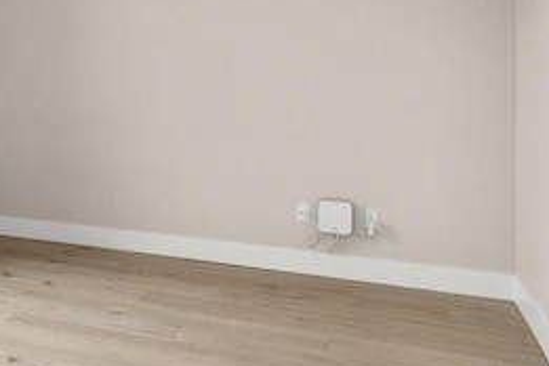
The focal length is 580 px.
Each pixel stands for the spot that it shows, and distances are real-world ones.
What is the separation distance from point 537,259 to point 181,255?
1.96 metres

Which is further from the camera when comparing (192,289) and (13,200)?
(13,200)

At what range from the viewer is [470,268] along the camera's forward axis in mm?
3547

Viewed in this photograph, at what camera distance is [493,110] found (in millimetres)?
3404

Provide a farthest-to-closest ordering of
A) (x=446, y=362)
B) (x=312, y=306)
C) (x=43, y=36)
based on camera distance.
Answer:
(x=43, y=36)
(x=312, y=306)
(x=446, y=362)

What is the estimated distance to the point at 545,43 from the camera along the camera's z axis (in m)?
2.73

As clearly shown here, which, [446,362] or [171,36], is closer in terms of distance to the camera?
[446,362]

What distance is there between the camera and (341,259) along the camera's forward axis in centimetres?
366

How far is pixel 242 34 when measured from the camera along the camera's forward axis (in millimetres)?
3595

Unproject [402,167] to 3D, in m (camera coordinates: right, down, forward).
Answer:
(0.69, -0.11, 3.54)

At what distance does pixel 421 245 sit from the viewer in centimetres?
358

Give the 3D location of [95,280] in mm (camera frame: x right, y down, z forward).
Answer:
(-1044, 563, 3340)

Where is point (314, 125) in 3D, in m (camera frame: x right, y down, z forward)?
(0.21, -0.36, 3.60)

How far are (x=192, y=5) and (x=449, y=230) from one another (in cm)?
199

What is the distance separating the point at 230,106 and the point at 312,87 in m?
0.52

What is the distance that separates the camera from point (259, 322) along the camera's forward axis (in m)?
2.96

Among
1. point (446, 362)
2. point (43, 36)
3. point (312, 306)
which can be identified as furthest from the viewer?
point (43, 36)

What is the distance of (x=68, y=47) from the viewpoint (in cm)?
385

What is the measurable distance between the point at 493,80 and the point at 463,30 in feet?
1.01

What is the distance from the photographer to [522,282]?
11.0ft

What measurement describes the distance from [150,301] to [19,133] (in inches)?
70.8

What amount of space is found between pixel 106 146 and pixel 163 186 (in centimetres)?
49

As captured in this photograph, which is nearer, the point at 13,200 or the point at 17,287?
the point at 17,287
